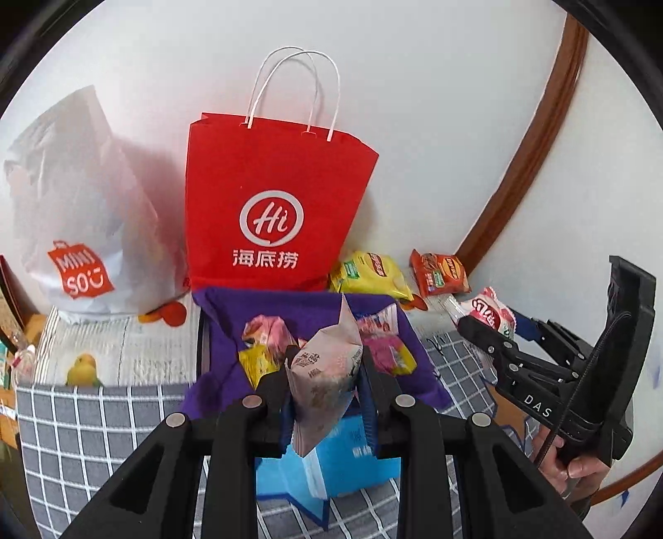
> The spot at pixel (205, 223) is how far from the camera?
Estimated at 29.0 centimetres.
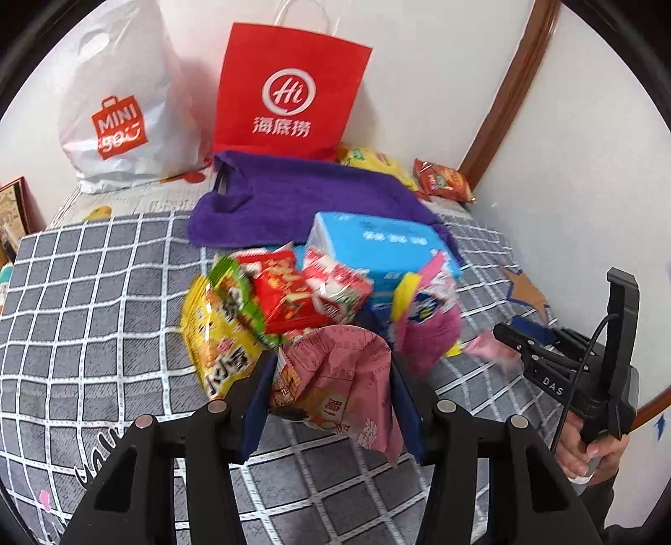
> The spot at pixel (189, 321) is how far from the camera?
Estimated at 16.3 centimetres.
